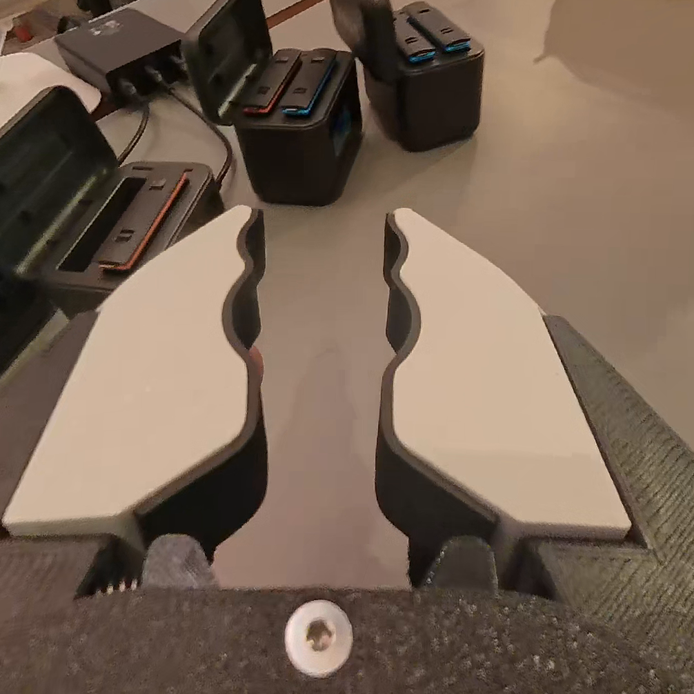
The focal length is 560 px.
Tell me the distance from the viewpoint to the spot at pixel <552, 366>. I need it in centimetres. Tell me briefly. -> Around 9 cm.
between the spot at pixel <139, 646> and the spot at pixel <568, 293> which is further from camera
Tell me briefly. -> The spot at pixel <568, 293> is further.
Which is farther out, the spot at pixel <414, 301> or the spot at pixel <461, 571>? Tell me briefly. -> Probably the spot at pixel <414, 301>.
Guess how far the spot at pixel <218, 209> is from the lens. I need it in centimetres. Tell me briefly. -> 24 cm.
